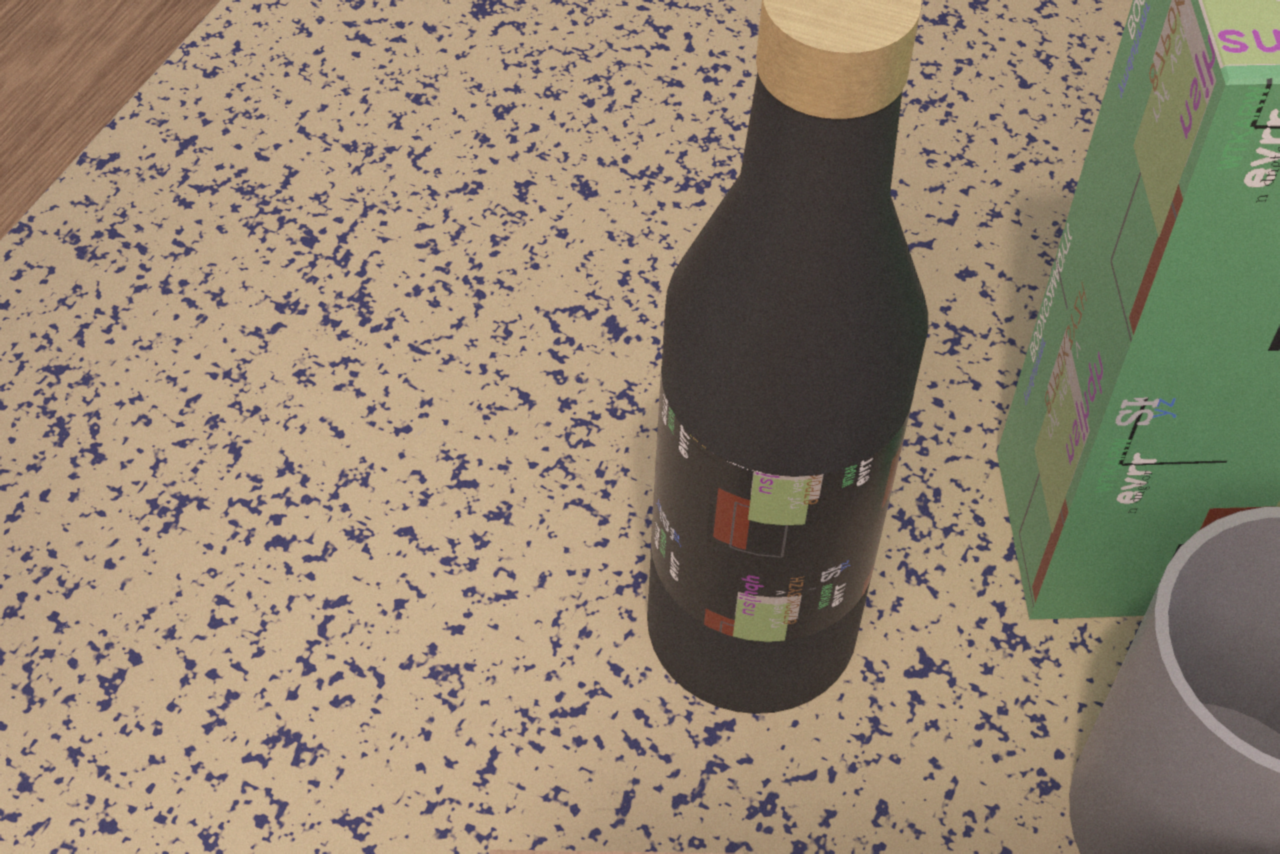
which of pixel <643, 206> and the bottle at <788, 371> does the camera see from farther away
Reply in plain English.

Farther: pixel <643, 206>

What's the spatial distance between pixel <89, 327> and the bottle at <788, 371>? Reply in plain English.

Around 28.0 cm.

Which is the closer of the two, pixel <1030, 673> or pixel <1254, 512>? Reply in plain English.

Pixel <1254, 512>, I think.

Pixel <1254, 512> to pixel <921, 213>, how far? Reply in plain English.

Close to 21.2 cm.

Which is nearest the camera out of pixel <89, 327> and pixel <1251, 500>? Reply in plain English.

That would be pixel <1251, 500>.

Where along the depth axis is pixel <1194, 201>, counting from the camera? Reply in plain English.

Roughly 41.8 cm from the viewpoint.

Depth to pixel <921, 213>, please. Reply in plain English.

Roughly 65.1 cm from the viewpoint.

